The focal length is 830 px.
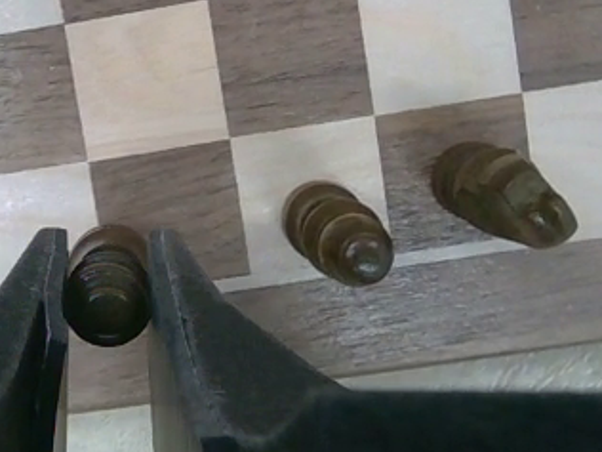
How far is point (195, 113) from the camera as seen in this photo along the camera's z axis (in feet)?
0.57

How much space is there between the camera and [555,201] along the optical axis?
0.15 m

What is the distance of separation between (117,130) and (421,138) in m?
0.06

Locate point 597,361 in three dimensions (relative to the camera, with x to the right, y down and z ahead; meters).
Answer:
(0.069, 0.032, 0.223)

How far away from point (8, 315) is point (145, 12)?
0.09m

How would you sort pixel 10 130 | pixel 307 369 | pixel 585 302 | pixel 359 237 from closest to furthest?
pixel 307 369 < pixel 359 237 < pixel 10 130 < pixel 585 302

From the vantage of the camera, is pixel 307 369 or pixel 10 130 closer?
pixel 307 369

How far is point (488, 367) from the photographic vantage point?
219 mm

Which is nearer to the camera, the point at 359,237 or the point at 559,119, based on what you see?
the point at 359,237

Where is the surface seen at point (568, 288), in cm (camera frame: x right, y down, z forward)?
(5.5, 1.3, 19.2)

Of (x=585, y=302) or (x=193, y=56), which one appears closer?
(x=193, y=56)

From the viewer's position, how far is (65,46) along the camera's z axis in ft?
0.55

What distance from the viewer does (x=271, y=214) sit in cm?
18.0

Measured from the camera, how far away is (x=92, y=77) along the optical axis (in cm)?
16.9

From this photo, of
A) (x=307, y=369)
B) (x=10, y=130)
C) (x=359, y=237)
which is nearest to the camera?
(x=307, y=369)

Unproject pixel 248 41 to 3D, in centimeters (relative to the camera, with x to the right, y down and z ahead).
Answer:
(-1.1, -3.9, 17.3)

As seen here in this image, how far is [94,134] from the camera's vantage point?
0.561 ft

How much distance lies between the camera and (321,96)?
0.18 meters

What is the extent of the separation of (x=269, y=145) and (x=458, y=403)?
0.14 meters

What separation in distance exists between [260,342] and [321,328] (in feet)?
0.30

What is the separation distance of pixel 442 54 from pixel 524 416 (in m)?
0.15

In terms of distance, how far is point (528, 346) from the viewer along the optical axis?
0.19 m

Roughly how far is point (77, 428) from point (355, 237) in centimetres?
10.5
